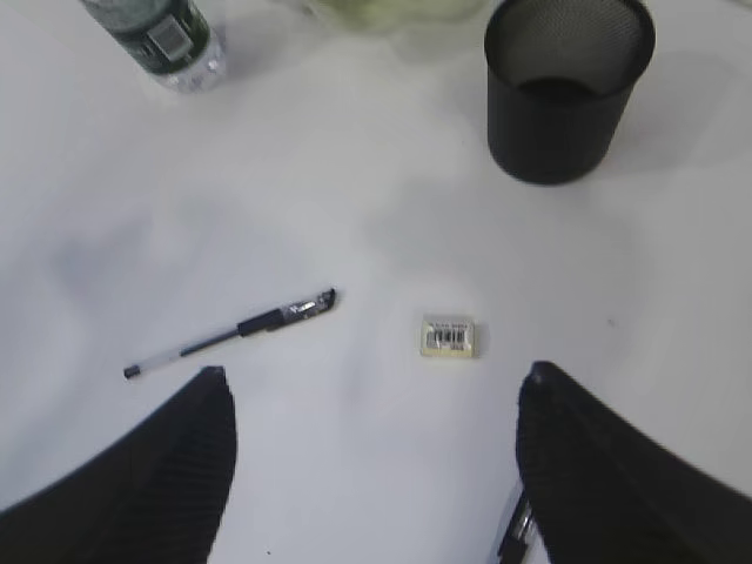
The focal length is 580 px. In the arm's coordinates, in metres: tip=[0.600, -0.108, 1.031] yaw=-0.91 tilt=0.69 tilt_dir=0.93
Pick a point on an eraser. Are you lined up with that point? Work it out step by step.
Eraser: at (447, 336)
Going straight down, the gripper lands at: (450, 389)
Error right in the picture ~ -0.001 m
Error up in the picture ~ 0.031 m
Picture right, in the arm's axes = (cos(yaw), sin(yaw)) = (cos(-0.91), sin(-0.91)) = (0.614, -0.790)
Picture up, in the arm's axes = (-sin(yaw), cos(yaw)) = (0.790, 0.614)
Move = error right * picture right + error up * picture up = -0.001 * (0.614, -0.790) + 0.031 * (0.790, 0.614) = (0.024, 0.020) m
New position = tip + move = (0.600, -0.108) + (0.024, 0.020) = (0.624, -0.088) m
Distance to move = sqrt(0.024**2 + 0.020**2) = 0.031 m
Lined up (within 0.02 m)? 0.031 >= 0.02, so no
